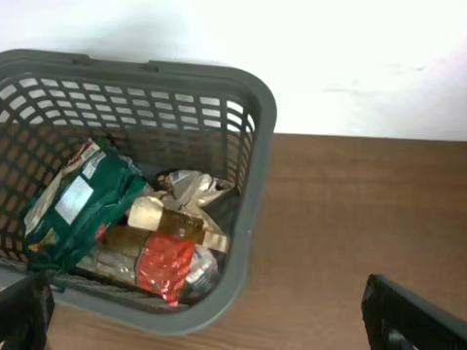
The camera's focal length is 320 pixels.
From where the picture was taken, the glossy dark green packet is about 44.4 cm away.
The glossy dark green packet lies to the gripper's left.
